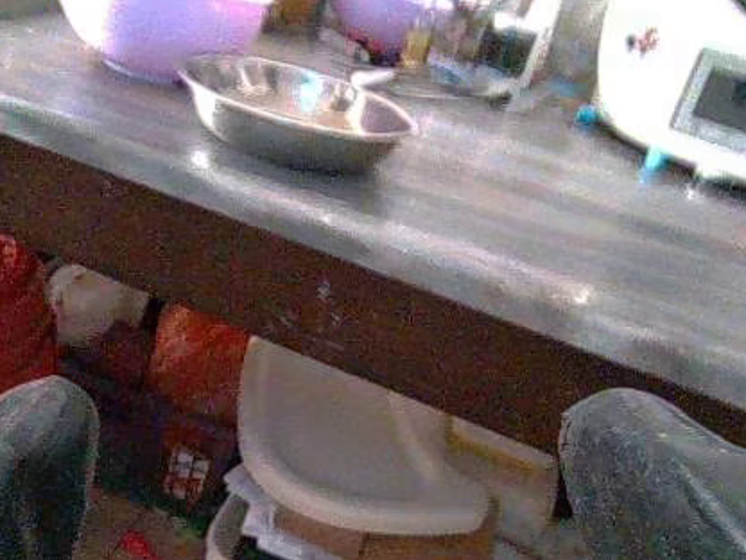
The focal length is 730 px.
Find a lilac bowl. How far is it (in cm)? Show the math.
Location: (151, 11)
Edges: (69, 17), (262, 17)
Size in pixels = 262 − 69 = 193 px
Physical size ≈ 12.1 cm
Depth = focal length × physical size ÷ size in pixels = 730 × 12.1 ÷ 193 = 45.8 cm
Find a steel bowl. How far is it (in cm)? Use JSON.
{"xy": [282, 96], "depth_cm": 45.8}
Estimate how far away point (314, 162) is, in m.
0.39
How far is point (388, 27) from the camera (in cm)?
76.3
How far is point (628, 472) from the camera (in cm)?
8.3
